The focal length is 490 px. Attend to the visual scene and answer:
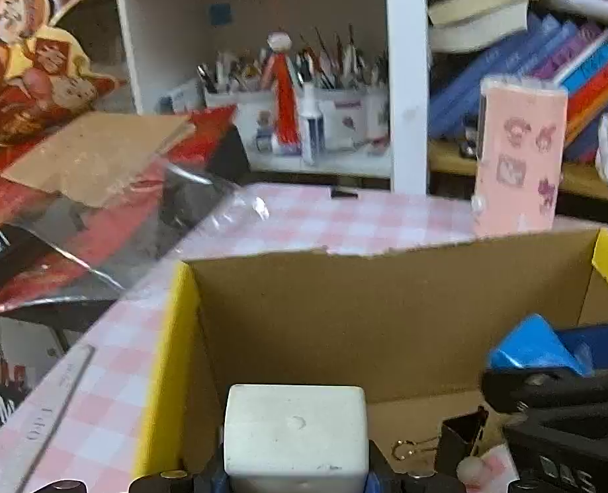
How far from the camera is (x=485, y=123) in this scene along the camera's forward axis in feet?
1.40

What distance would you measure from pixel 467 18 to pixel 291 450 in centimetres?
54.9

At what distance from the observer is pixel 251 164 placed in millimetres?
721

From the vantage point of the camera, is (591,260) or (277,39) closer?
(591,260)

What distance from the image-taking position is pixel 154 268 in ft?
1.53

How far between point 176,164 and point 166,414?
1.435 feet

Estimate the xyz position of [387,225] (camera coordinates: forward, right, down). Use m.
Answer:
(0.523, 0.088, -0.024)

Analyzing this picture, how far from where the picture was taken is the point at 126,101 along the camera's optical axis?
749mm

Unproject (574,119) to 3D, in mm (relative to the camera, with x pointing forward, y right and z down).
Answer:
(541, 333, -172)

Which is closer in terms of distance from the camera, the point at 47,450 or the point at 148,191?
the point at 47,450

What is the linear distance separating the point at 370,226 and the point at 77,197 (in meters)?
0.33

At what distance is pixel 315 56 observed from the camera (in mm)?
759

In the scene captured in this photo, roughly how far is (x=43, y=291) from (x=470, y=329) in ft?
1.25

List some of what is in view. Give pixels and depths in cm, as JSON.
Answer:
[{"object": "white cube", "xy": [296, 445], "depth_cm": 11.6}]

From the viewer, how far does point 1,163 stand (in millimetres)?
689

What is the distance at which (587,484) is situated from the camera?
0.09 metres

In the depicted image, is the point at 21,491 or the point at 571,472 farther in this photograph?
the point at 21,491

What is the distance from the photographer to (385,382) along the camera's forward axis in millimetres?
289
